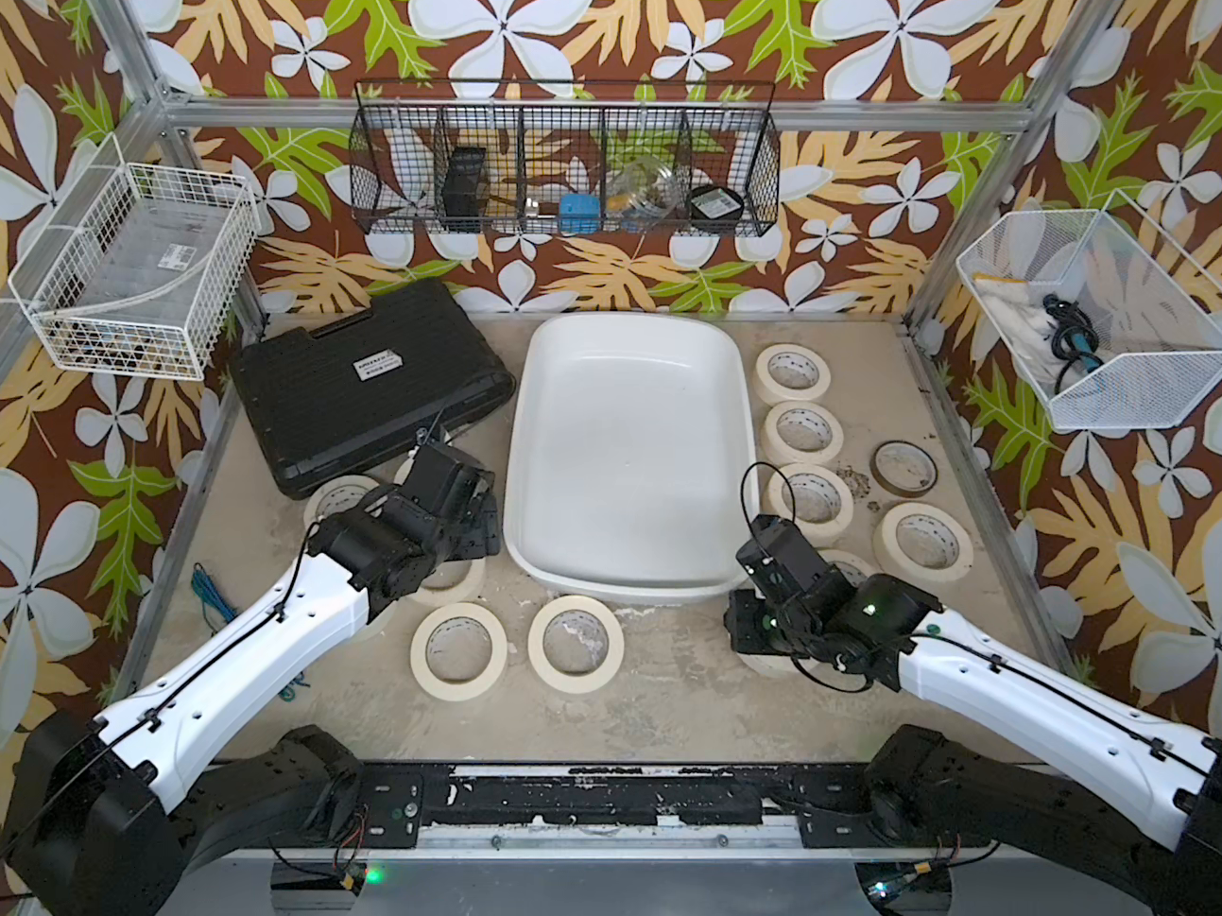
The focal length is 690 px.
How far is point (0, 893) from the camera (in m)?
0.684
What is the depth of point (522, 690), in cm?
83.8
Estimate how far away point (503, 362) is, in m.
1.083
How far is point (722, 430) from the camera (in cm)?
106.8
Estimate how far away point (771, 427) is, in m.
1.047
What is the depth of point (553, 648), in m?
0.869
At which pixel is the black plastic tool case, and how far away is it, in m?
(411, 368), 1.068 m
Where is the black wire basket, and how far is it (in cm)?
(452, 158), 99.5 cm
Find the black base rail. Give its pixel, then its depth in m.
(411, 802), 0.755 m
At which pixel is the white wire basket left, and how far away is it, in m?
(143, 270), 0.802 m
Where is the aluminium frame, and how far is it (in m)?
(199, 393), 1.102 m
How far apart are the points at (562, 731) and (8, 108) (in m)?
0.898
